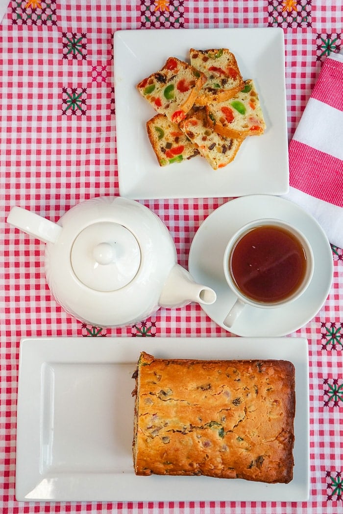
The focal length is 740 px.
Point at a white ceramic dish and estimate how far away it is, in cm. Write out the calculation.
Position in the image: (104, 421)
Edge pixels: (17, 421), (307, 419)
Span in pixels = sqrt((307 - 17)^2 + (421 - 419)^2) = 290 px
Actual span: about 32.2 cm
Depth = focal length * actual span / span in pixels = 740 * 32.2 / 290 = 82.2 cm
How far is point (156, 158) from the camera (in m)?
0.826
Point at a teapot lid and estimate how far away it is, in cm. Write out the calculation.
Position in the image: (105, 256)
Edge pixels: (73, 270), (137, 242)
Span in pixels = sqrt((137 - 73)^2 + (270 - 242)^2) = 70 px
Actual span: about 6.5 cm
Depth = focal length * actual span / span in pixels = 740 * 6.5 / 70 = 68.7 cm
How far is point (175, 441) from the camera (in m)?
0.762
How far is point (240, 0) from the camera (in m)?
0.840
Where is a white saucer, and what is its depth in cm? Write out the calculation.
Position in the image: (216, 279)
Edge pixels: (213, 211), (307, 322)
Span in pixels = sqrt((307 - 213)^2 + (322 - 211)^2) = 145 px
Actual span: about 16.0 cm
Depth = focal length * actual span / span in pixels = 740 * 16.0 / 145 = 81.7 cm
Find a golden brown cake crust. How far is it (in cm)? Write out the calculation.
Position in the image: (215, 418)
Edge pixels: (136, 412), (292, 424)
Span in pixels = sqrt((292 - 136)^2 + (424 - 412)^2) = 156 px
Actual span: about 16.1 cm
Depth = focal length * actual span / span in pixels = 740 * 16.1 / 156 = 76.4 cm
